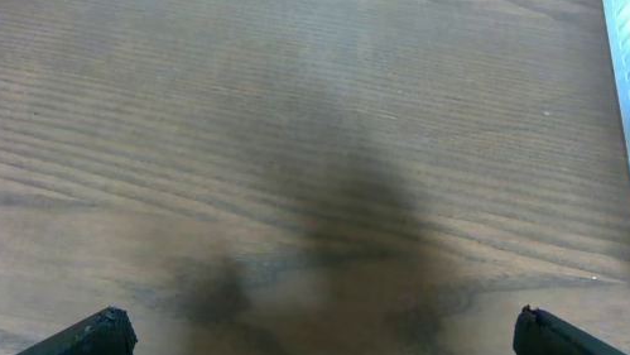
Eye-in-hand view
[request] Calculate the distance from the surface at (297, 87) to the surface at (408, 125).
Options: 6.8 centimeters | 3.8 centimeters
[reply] 6.8 centimeters
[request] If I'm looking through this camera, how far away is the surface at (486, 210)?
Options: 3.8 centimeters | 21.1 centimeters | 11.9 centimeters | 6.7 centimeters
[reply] 21.1 centimeters
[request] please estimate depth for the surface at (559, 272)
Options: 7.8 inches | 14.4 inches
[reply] 7.8 inches
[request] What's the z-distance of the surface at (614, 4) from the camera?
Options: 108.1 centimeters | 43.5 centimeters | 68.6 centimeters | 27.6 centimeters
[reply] 27.6 centimeters
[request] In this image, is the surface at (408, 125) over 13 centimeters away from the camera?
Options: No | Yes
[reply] Yes
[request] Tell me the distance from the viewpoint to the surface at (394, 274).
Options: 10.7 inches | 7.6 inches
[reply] 7.6 inches
